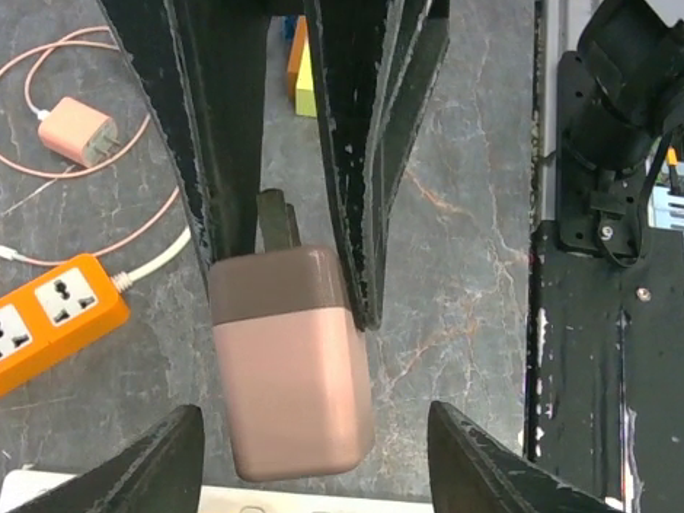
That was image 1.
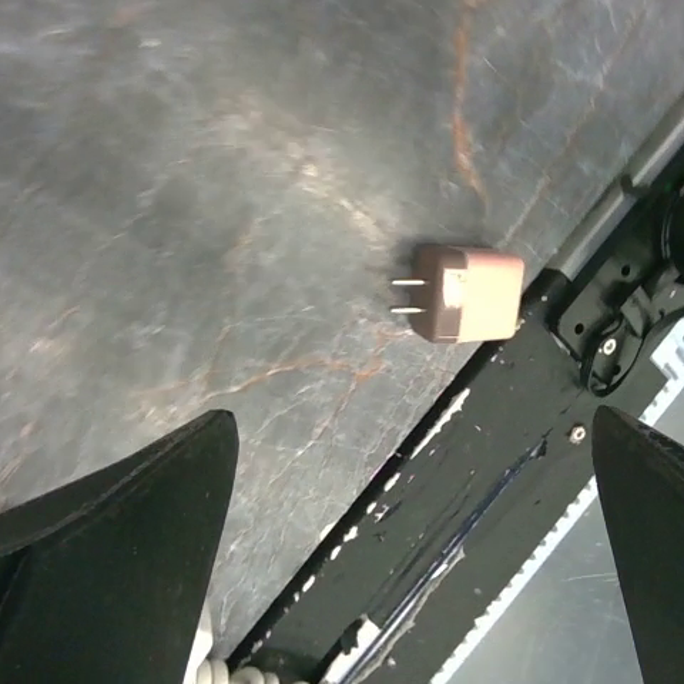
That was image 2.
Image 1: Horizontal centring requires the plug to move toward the right.
